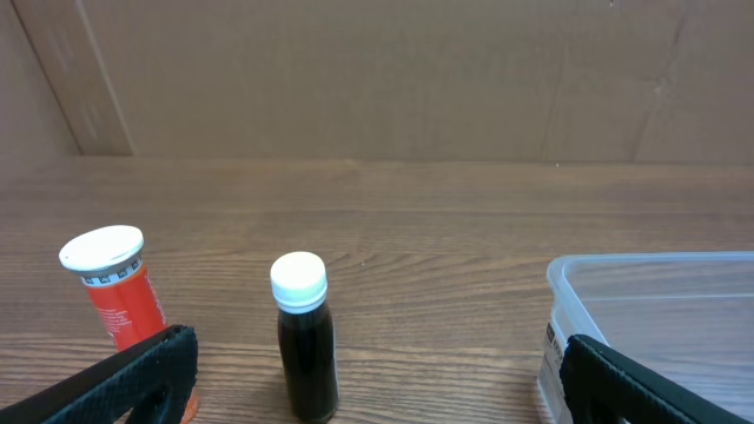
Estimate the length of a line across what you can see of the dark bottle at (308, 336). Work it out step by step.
True span ~ 3.0 cm
Edge pixels: (280, 340), (333, 334)
Span in pixels = sqrt((333 - 280)**2 + (340 - 334)**2) = 53 px
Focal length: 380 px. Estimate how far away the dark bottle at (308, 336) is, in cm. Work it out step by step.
Distance from the camera = focal length * true span / span in pixels = 380 * 3.0 / 53 = 21.5 cm
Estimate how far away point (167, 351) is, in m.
0.083
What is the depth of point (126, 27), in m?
0.527
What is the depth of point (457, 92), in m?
0.557
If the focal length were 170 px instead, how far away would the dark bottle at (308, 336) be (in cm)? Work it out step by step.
Distance from the camera = focal length * true span / span in pixels = 170 * 3.0 / 53 = 9.6 cm
